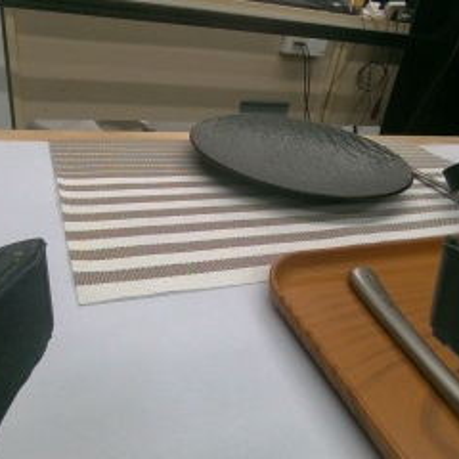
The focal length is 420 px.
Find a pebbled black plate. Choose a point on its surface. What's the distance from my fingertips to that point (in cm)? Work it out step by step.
Where the fingertips would meet: at (231, 255), depth ≈ 11.4 cm
Pebbled black plate: at (308, 157), depth ≈ 41.8 cm
Ahead = object depth − fingertip depth = 41.8 − 11.4 = 30.4 cm
Right of the fingertips ≈ 10.4 cm
Down from the fingertips ≈ -7.9 cm
Total distance = √(ahead² + right² + down²) = √(30.4² + 10.4² + (-7.9)²) = 33.1 cm
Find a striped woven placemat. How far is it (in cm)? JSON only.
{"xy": [176, 228], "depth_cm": 28.2}
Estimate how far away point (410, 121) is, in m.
1.478
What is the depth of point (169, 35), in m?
1.373
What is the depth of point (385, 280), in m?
0.255
